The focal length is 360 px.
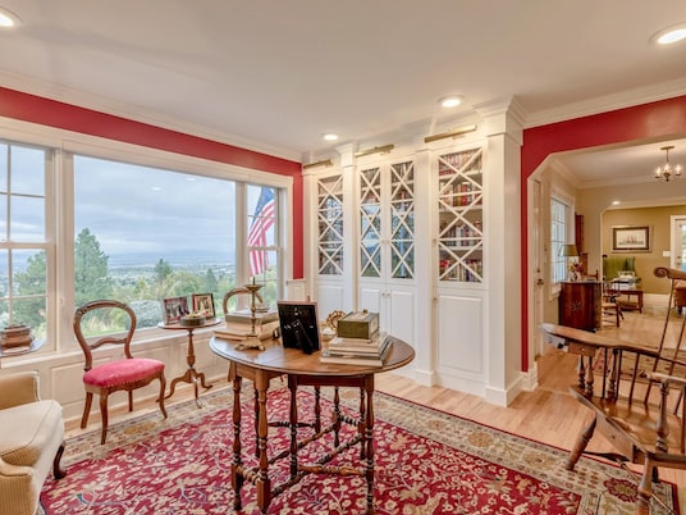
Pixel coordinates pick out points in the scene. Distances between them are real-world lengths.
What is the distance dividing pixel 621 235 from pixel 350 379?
10.4 metres

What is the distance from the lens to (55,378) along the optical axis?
2703 millimetres

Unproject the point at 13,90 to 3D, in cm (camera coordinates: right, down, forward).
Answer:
(-228, -116, 255)

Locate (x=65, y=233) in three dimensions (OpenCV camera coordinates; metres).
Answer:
(-2.13, -0.18, 2.81)

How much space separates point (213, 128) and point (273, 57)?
1553 millimetres

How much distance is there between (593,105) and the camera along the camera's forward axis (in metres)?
2.87

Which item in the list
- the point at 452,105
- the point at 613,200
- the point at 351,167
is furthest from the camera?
the point at 613,200

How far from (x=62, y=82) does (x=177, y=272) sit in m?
1.73

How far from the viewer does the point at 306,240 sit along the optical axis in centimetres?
454

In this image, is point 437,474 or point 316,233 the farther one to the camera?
point 316,233

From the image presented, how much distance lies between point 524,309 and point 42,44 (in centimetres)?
403

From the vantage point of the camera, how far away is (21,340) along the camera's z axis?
2247mm

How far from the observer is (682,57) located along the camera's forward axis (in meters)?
2.26

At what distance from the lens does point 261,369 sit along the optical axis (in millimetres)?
1575

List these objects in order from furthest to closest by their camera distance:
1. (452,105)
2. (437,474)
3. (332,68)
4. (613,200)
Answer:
(613,200), (452,105), (332,68), (437,474)

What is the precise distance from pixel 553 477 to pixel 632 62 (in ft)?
8.62

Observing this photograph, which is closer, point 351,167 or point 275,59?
point 275,59

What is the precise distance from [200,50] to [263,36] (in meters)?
0.44

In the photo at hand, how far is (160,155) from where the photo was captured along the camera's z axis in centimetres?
329

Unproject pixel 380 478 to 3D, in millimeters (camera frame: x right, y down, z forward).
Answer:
(215, 1244, 1995)

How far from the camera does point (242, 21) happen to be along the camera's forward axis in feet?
6.44

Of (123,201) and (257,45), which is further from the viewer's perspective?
(123,201)

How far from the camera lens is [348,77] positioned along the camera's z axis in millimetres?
2562
